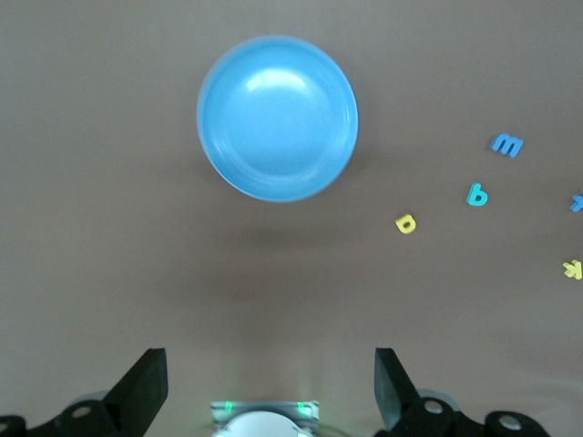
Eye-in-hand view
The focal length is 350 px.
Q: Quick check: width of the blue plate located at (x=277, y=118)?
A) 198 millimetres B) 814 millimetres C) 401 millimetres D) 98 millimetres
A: A)
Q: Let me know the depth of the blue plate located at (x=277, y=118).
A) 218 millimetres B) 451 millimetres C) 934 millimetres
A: B)
